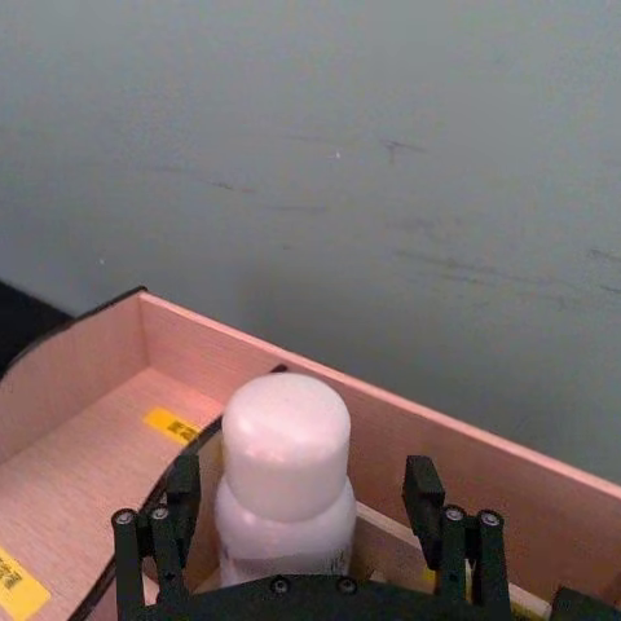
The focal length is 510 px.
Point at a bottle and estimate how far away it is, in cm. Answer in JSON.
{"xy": [286, 507], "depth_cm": 13.6}
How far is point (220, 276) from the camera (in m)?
0.394
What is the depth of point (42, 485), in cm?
24.9
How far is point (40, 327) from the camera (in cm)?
52.7
